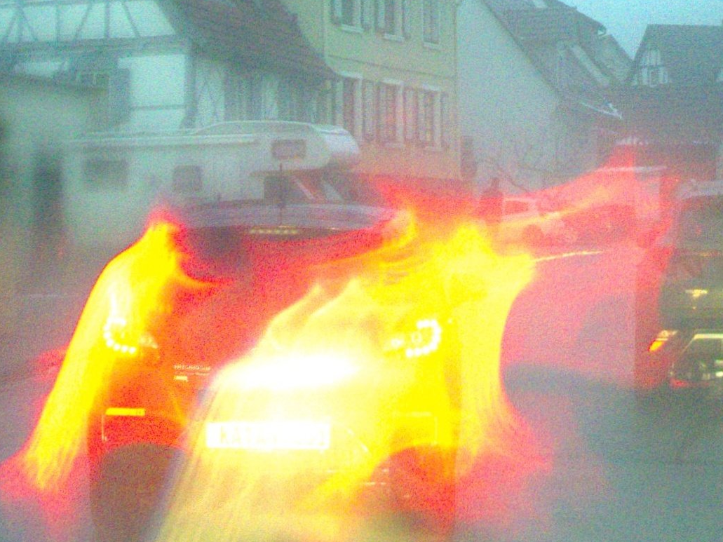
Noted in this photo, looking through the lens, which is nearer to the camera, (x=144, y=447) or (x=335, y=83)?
(x=144, y=447)

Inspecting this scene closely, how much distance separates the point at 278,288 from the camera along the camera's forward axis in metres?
9.64

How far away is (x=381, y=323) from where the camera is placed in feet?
31.8

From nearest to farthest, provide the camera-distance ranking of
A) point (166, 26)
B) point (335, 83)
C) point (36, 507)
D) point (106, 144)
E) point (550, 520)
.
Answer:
point (36, 507) → point (550, 520) → point (106, 144) → point (166, 26) → point (335, 83)

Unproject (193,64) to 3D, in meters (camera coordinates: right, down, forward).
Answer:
(-3.57, -4.34, 50.93)

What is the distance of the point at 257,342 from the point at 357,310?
43cm

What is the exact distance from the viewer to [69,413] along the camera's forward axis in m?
9.52

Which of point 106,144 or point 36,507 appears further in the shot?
point 106,144

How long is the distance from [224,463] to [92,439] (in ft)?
1.78

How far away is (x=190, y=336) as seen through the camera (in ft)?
31.7

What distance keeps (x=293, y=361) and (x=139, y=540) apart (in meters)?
0.93

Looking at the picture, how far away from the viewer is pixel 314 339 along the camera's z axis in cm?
965

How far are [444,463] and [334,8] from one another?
48.5 m

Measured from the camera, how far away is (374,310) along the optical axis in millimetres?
9689

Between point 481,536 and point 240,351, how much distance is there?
4.00 ft

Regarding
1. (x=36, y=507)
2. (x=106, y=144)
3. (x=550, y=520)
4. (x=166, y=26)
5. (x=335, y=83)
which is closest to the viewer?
(x=36, y=507)

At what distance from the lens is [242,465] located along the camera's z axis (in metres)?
9.56

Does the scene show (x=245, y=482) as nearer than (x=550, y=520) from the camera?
Yes

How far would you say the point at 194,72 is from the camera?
50890mm

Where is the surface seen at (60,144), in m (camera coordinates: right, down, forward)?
(-5.76, -2.40, 45.96)

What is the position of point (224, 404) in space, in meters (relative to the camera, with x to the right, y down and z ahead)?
(-0.54, 0.53, 9.59)

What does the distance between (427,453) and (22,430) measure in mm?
1619

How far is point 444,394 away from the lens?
9647 mm
